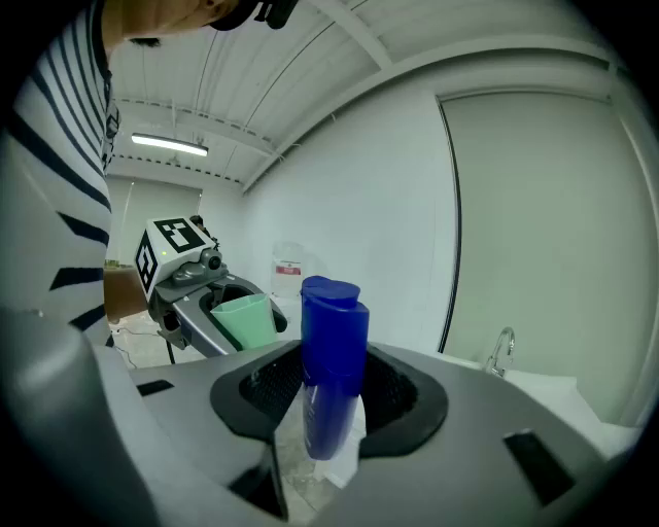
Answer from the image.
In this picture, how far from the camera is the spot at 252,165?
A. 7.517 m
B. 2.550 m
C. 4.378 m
B
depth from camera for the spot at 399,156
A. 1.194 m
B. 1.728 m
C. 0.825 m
C
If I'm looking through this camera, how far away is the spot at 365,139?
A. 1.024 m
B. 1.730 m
A
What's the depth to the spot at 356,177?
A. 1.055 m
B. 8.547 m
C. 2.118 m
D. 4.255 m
A
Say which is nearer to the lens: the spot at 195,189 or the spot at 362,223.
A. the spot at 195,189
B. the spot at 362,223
B
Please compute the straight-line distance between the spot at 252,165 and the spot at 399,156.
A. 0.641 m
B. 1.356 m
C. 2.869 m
C
